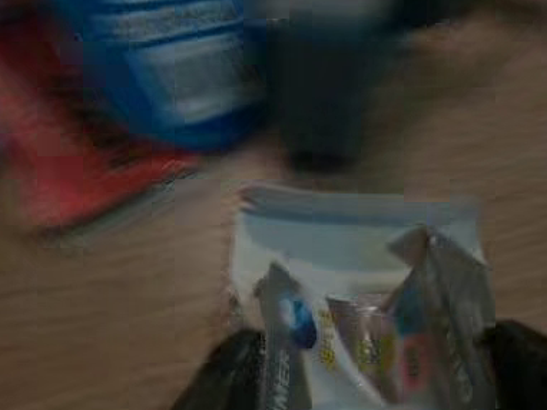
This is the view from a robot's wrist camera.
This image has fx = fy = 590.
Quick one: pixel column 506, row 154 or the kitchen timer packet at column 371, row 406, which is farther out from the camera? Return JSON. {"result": "pixel column 506, row 154"}
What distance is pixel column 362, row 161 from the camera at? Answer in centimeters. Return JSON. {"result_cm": 16.3}
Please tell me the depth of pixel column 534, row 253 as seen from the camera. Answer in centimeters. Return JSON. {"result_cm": 13.9}
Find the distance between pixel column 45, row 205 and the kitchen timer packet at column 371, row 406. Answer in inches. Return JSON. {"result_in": 3.7}
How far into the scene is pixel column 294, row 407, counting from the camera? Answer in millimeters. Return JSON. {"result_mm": 98}
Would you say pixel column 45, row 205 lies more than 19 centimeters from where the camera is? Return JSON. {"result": false}
